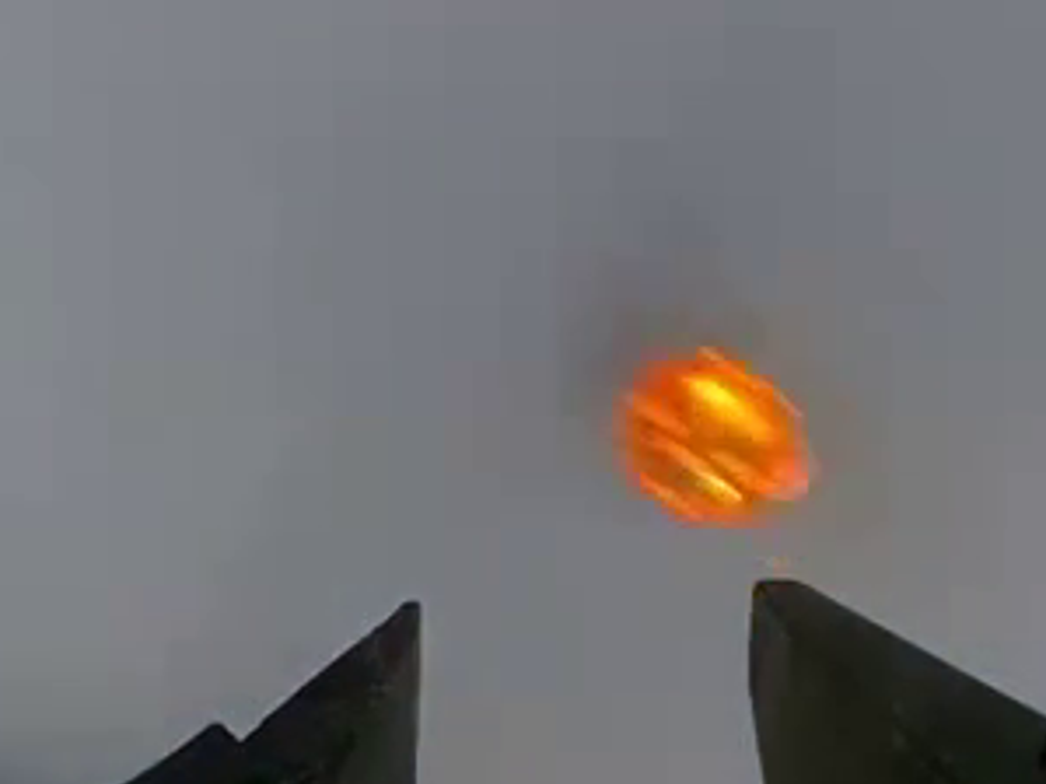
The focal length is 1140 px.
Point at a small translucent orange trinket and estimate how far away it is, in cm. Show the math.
Position in the image: (718, 467)
Edge pixels: (623, 463), (799, 416)
Apparent span = sqrt((799 - 623)^2 + (463 - 416)^2) = 182 px
Real span ≈ 2.5 cm
Depth = focal length * real span / apparent span = 1140 * 2.5 / 182 = 15.7 cm
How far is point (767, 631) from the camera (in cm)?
9.6
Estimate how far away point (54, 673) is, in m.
0.188
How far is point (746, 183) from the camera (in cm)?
15.2
